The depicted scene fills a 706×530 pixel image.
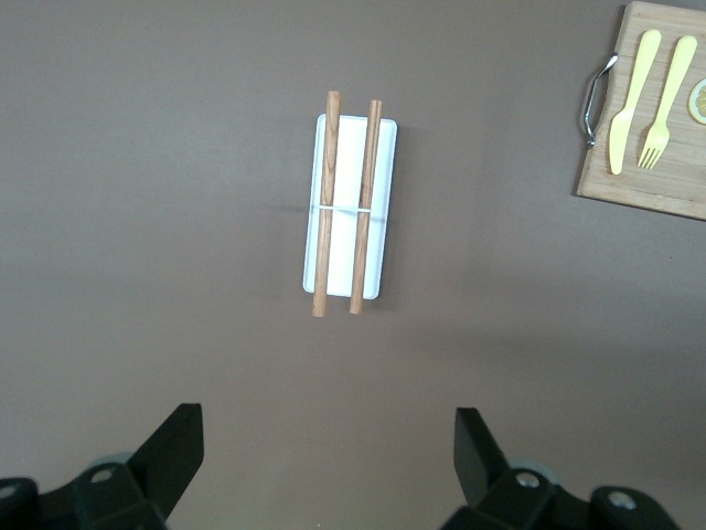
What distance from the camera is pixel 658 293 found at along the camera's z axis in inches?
22.73

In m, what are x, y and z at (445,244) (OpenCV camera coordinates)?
(0.121, -0.034, 0.584)

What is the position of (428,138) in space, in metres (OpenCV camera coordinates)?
(0.096, -0.174, 0.567)

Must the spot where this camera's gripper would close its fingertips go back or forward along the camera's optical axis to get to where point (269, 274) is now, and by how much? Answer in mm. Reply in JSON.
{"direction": "forward", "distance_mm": 438}

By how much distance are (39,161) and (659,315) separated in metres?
0.888

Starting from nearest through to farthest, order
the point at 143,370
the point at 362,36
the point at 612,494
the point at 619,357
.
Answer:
the point at 612,494
the point at 362,36
the point at 619,357
the point at 143,370

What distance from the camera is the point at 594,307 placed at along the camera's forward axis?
0.585 meters

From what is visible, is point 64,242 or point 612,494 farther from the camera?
point 64,242

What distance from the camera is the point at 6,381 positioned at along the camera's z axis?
2.106 feet

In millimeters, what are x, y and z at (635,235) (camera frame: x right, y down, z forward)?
(375, -46, 569)

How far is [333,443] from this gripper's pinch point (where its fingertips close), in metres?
0.505

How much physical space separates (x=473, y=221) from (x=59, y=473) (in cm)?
73.3

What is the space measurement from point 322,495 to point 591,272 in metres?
0.505

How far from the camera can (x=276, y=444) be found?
24.99 inches

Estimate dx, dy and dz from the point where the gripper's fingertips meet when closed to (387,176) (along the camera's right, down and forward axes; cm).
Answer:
(5.2, -18.6, 40.1)

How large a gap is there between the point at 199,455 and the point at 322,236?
1.055 feet

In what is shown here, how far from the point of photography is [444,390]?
24.06 inches

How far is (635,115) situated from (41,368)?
903 millimetres

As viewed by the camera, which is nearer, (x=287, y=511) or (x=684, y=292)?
(x=684, y=292)

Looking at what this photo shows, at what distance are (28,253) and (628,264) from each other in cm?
84.6

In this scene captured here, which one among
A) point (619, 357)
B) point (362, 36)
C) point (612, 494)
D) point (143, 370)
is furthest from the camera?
point (143, 370)

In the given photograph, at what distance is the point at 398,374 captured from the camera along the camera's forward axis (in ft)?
2.007

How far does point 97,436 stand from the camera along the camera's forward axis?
647mm

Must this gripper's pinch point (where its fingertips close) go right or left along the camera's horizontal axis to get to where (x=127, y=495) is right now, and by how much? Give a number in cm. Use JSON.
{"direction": "left", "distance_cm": 4.5}

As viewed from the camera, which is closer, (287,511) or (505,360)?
(505,360)

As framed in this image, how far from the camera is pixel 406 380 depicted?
0.612 m

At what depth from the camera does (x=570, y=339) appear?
592mm
